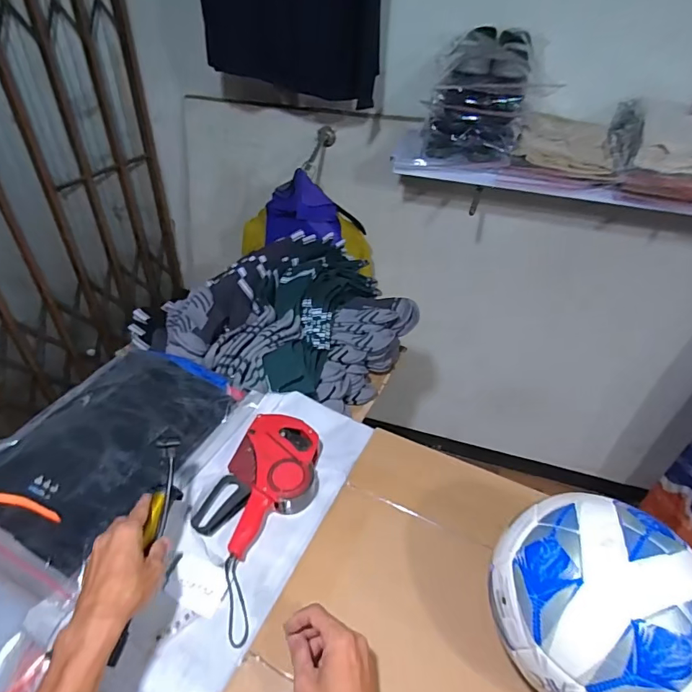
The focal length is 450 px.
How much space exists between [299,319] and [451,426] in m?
1.187

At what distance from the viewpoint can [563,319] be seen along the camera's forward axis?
5.274 feet

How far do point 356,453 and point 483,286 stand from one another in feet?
3.570

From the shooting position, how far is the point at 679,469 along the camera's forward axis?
1426mm

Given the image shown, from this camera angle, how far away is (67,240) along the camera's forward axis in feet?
5.248

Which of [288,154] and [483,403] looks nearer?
[288,154]

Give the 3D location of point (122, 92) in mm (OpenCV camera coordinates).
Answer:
(-800, -909, 1605)

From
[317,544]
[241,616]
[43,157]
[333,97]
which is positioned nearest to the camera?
[241,616]

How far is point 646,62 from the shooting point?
123.5 cm

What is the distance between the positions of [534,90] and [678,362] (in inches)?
38.80

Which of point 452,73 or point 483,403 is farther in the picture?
point 483,403

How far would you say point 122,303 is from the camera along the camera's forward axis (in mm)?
1889

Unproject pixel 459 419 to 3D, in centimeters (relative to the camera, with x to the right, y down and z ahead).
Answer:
(47.3, 30.7, 187.4)

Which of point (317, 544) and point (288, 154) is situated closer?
point (317, 544)

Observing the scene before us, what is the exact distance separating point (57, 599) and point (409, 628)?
440 millimetres

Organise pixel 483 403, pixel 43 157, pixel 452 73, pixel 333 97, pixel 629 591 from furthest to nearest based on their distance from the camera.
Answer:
pixel 483 403 → pixel 43 157 → pixel 333 97 → pixel 452 73 → pixel 629 591

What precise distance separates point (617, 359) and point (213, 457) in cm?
143.2

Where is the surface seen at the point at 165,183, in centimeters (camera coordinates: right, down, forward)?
(-72.4, -65.4, 180.2)

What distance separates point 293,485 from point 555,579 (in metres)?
0.362

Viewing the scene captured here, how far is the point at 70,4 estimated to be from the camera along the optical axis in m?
1.372

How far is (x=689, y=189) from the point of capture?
1024 mm

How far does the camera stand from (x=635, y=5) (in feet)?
3.938

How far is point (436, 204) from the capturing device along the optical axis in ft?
5.011
